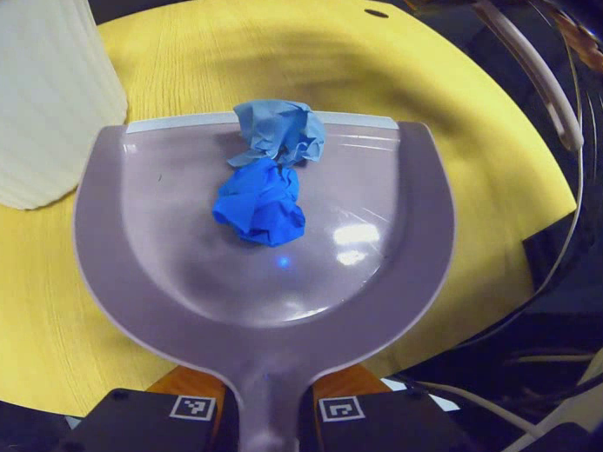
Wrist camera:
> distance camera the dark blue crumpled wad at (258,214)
It's about 132 millimeters away.
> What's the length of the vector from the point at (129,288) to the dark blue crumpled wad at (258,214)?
Just about 76 millimeters.
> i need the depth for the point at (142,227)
I'd estimate 131 millimeters.
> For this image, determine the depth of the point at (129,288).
It's about 111 millimeters away.
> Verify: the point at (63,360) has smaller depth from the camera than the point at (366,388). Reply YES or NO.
NO
